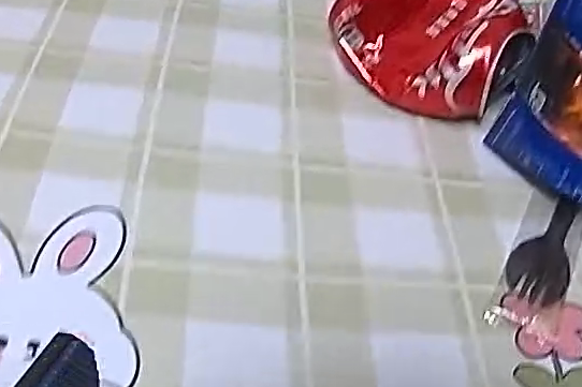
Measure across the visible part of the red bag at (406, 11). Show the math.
True size ≈ 10.7 cm
Opposite edges: (327, 16), (526, 6)
Apparent size = √((526 − 327)² + (16 − 6)²) = 199 px
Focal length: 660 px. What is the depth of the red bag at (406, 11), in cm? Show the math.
Distance from the camera = focal length × true size / apparent size = 660 × 10.7 / 199 = 35.5 cm
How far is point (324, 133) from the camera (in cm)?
31.3
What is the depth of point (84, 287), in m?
0.217
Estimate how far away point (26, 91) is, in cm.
28.2
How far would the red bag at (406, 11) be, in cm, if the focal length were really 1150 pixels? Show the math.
Distance from the camera = focal length × true size / apparent size = 1150 × 10.7 / 199 = 61.8 cm
